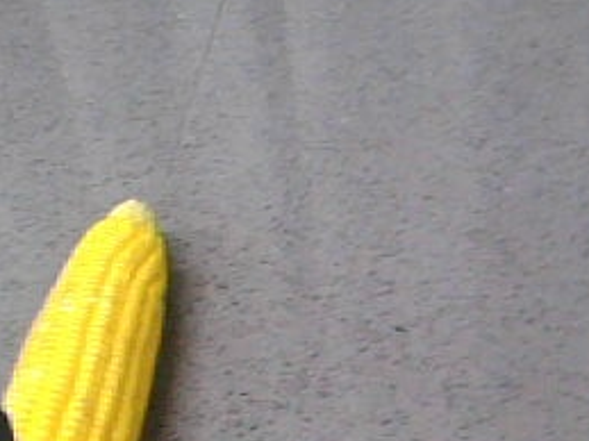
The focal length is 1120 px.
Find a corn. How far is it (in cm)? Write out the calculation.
Location: (78, 389)
Edge pixels: (17, 363), (148, 392)
Span in the image = √((148 − 17)² + (392 − 363)²) = 134 px
Actual span ≈ 4.9 cm
Distance from the camera = focal length × actual span / span in the image = 1120 × 4.9 / 134 = 41.0 cm
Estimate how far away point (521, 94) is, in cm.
63.4
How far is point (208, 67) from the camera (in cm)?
68.7
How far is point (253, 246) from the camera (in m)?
0.533
